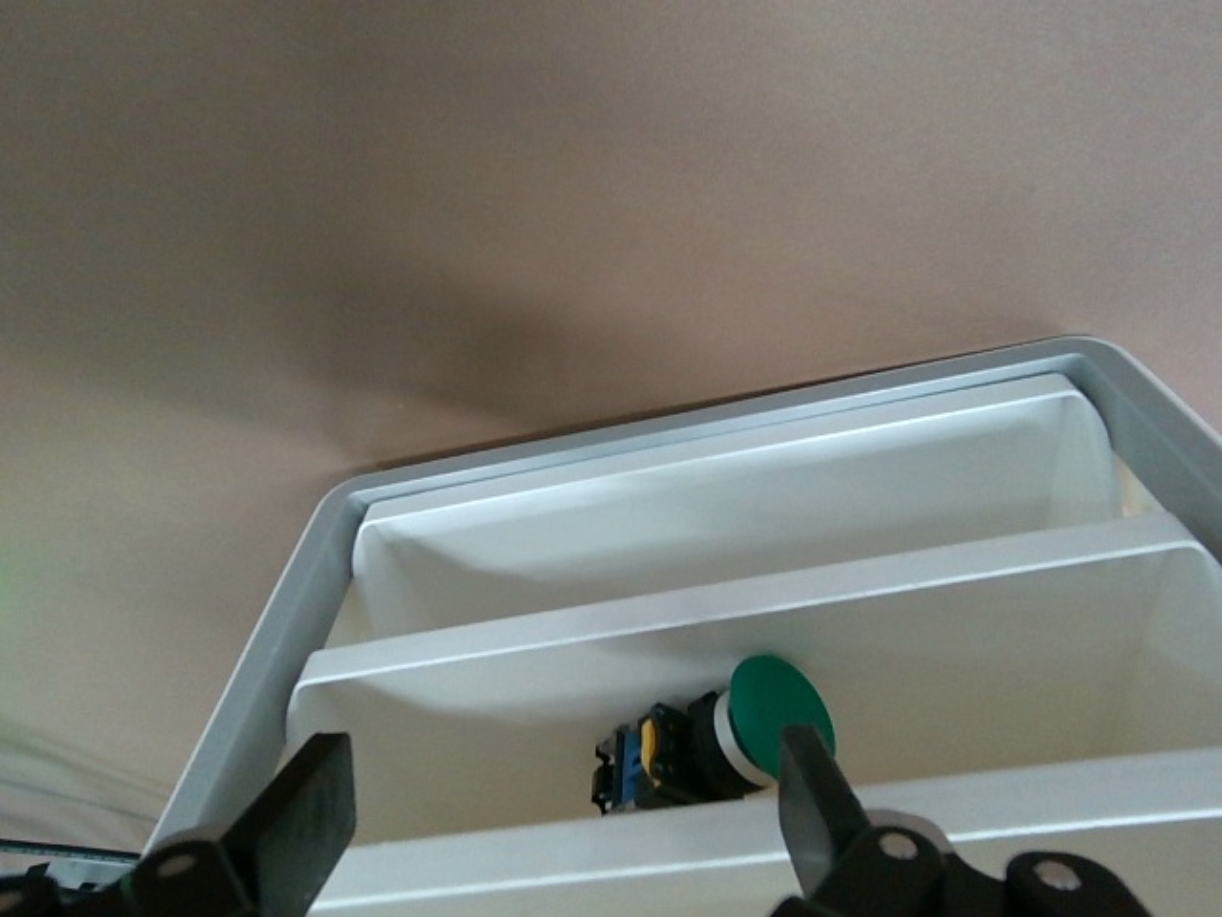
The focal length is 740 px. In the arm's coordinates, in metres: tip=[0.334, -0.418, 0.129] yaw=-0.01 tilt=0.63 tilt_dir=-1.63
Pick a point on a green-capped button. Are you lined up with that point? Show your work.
Green-capped button: at (774, 698)
Going straight down, the gripper lands at: (598, 396)
Gap right in the picture ≈ 0.053 m
Gap up in the picture ≈ -0.034 m
Picture right, in the arm's axes = (cos(yaw), sin(yaw)) = (cos(-0.01), sin(-0.01)) = (1.000, -0.010)
Picture up, in the arm's axes = (-sin(yaw), cos(yaw)) = (0.010, 1.000)
Move = gap right * picture right + gap up * picture up = 0.053 * (1.000, -0.010) + (-0.034) * (0.010, 1.000) = (0.053, -0.035) m
Goal = tip + move = (0.334, -0.418) + (0.053, -0.035) = (0.387, -0.453) m
Length of the move = sqrt(0.053^2 + (-0.035)^2) = 0.064 m
Lined up (within 0.02 m)? 0.064 >= 0.02, so no
